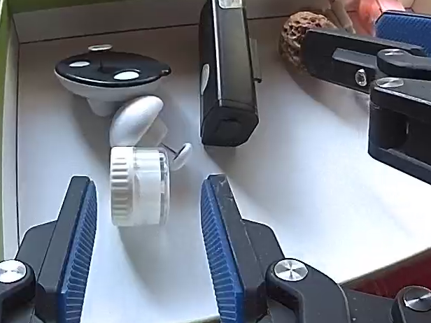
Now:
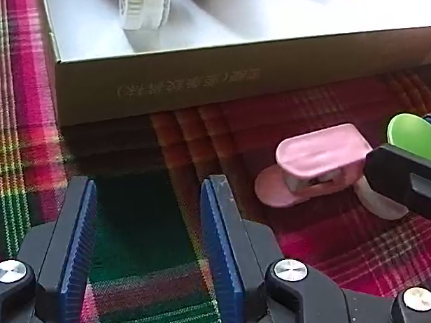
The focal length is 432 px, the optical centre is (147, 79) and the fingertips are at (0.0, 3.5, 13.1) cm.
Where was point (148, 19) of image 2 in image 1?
[142, 218]
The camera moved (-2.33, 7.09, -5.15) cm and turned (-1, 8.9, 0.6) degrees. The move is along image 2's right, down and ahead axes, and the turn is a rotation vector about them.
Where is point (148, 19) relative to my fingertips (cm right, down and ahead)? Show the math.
Same point in image 1: (142, 218)
Lens distortion: small
Corrected for the turn = (142, 218) rotated by (1, -8.9, -0.6) degrees = (76, 212)
Shift in y = 212 - 19 = 193 px
Pixels from centre = 212 - 79 = 133 px
Depth = (focal length * move down - pixels from centre * move ahead) / shift = (432 * 7.09 - 133 * (-5.15)) / 193 = (3062.88 - (-684.95)) / 193 = 3747.83 / 193 = 19.4 cm
Right of the camera = (x - centre x) * depth / focal length = (148 - 147) * 19.4 / 432 = 0.0 cm
Down from the camera = (y - centre y) * depth / focal length = (19 - 79) * 19.4 / 432 = -2.7 cm
Offset = (right, down, depth) - fingertips = (0.0, -2.7, 19.4) - (0.0, 3.5, 13.1) = (0.0, -6.2, 6.3) cm
Is that point where the fingertips would close? no
